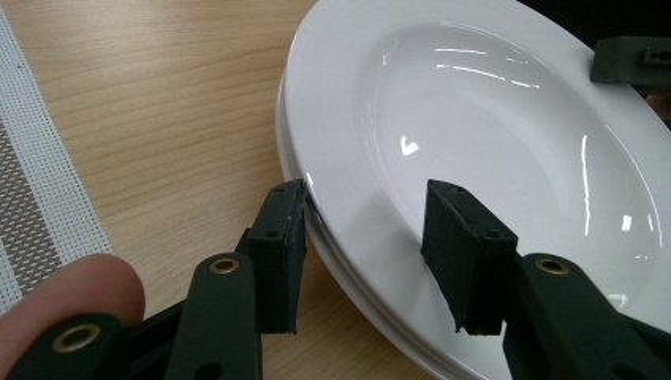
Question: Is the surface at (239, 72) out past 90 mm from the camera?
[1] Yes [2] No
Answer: [1] Yes

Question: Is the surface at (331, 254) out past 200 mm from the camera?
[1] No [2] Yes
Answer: [1] No

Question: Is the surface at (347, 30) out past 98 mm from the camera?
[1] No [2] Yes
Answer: [2] Yes

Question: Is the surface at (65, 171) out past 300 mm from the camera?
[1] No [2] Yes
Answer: [1] No

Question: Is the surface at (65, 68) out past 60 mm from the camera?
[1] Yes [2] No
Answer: [1] Yes

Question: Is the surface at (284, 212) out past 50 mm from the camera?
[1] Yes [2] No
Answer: [1] Yes

